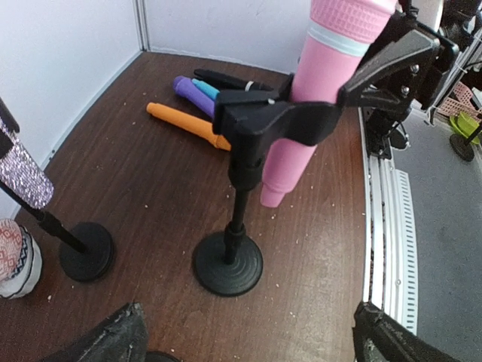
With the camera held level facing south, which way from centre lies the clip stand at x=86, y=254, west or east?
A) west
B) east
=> B)
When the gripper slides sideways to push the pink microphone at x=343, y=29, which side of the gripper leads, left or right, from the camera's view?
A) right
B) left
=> A)
